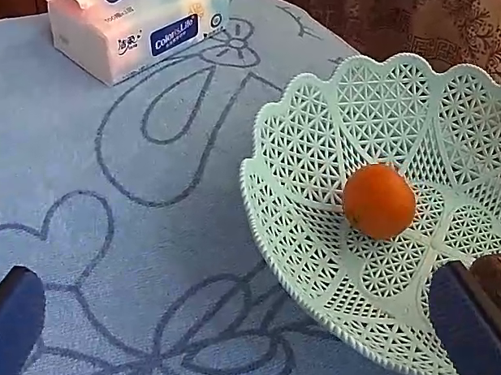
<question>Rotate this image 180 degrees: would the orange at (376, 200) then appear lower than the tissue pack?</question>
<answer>no</answer>
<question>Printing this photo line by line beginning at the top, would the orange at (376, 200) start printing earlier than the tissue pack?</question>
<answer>no</answer>
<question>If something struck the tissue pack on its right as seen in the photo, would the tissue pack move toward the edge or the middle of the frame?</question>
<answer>the edge</answer>
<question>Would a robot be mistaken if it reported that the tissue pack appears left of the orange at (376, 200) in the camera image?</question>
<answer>no</answer>
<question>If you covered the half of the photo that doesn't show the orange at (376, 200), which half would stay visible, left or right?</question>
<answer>right</answer>
